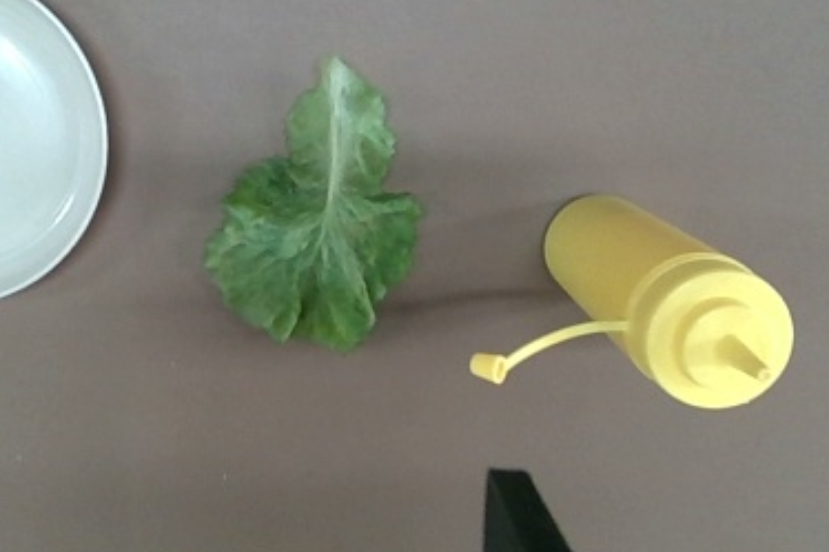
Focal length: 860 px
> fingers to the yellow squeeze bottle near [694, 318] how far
0.251 m
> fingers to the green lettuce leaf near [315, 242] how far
0.337 m
